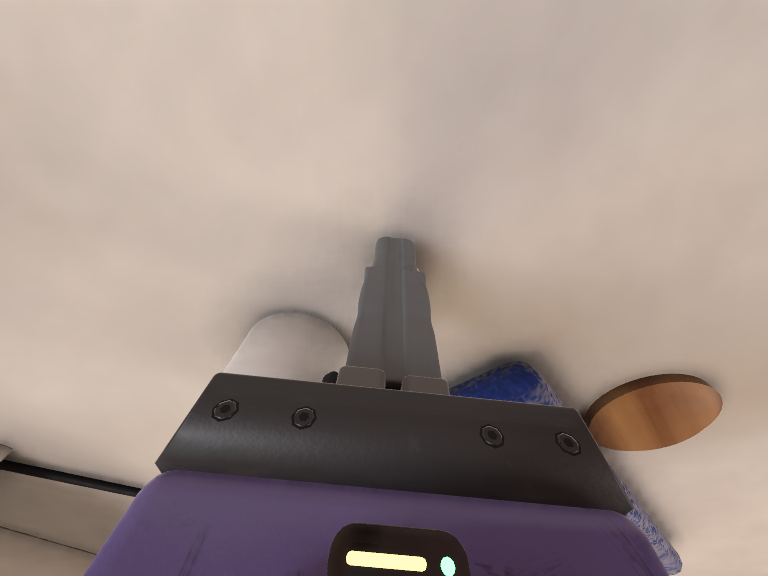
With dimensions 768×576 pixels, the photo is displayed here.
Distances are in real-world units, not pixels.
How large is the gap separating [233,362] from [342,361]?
6.9 cm

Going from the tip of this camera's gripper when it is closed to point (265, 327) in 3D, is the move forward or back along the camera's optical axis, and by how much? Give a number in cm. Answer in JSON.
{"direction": "forward", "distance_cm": 2.7}

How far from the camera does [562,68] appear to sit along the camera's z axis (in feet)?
0.42

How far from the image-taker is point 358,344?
8.8 cm

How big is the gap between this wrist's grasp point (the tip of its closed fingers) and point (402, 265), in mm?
35

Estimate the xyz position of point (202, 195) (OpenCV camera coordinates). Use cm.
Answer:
(-10.5, -5.4, 16.6)

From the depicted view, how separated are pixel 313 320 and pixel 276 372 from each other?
5.0cm

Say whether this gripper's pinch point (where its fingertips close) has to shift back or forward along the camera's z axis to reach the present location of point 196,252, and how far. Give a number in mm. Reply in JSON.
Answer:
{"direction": "forward", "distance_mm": 20}

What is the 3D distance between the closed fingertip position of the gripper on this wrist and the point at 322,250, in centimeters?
4.8

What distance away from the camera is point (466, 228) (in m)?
0.17

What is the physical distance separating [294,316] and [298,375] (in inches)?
1.94

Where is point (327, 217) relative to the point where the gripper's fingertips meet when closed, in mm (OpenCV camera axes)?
(-40, -20, 3)

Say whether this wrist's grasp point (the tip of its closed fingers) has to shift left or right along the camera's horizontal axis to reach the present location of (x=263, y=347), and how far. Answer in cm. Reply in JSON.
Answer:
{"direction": "left", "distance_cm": 8.0}

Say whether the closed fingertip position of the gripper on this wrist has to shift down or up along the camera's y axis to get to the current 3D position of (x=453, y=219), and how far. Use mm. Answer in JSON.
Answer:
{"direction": "up", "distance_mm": 19}

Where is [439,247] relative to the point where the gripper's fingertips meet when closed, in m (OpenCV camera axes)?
(0.028, -0.004, 0.011)

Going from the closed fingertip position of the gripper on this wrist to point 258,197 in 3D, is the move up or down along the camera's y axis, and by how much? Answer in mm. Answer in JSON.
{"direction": "up", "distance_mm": 31}

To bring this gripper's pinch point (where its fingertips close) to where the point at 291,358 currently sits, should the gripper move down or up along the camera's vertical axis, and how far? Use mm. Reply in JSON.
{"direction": "down", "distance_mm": 63}

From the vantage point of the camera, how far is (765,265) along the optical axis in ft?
0.57

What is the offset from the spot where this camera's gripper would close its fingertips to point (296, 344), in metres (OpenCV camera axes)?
(-0.061, 0.057, 0.014)

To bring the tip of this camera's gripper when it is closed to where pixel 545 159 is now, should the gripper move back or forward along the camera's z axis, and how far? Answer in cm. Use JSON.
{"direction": "back", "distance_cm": 1.8}
